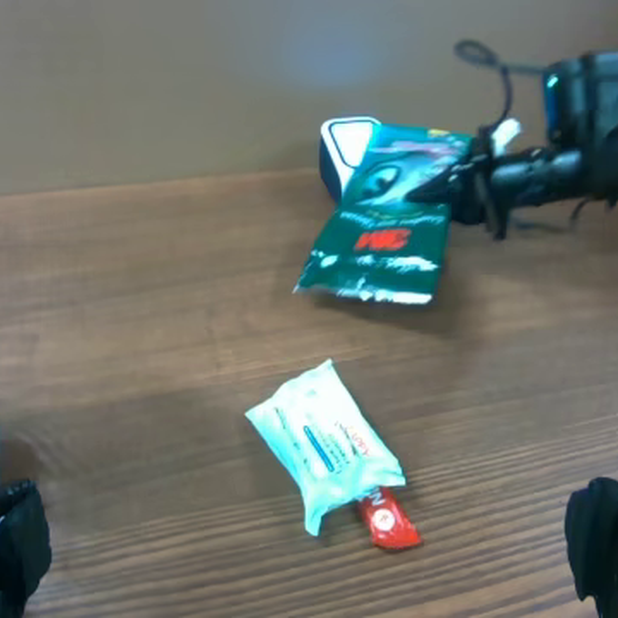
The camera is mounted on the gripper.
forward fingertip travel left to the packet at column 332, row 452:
24.5cm
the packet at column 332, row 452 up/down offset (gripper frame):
Down: 19.6cm
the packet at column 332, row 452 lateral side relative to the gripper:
Right
